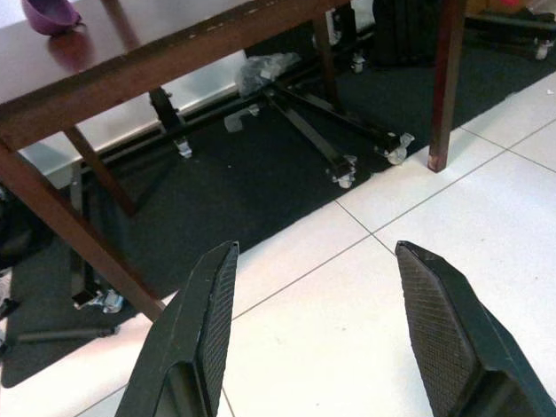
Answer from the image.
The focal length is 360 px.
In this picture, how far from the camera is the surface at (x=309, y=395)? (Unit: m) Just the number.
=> 0.755
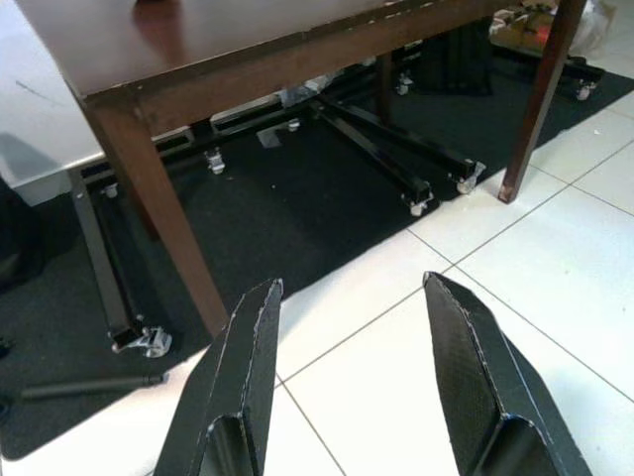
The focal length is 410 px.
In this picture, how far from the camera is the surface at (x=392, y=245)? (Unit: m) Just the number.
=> 1.122
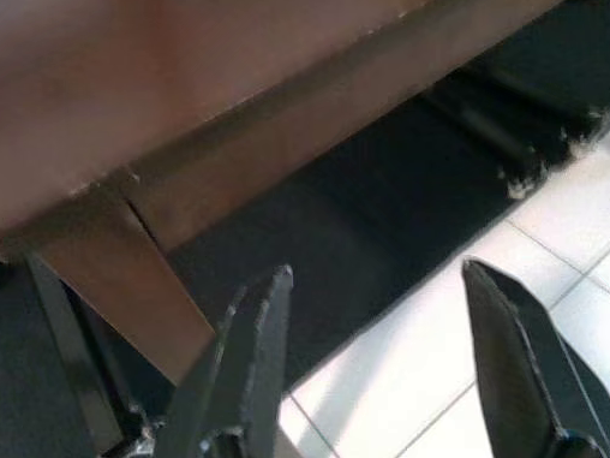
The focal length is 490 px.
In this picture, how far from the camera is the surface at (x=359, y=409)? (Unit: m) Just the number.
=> 0.773
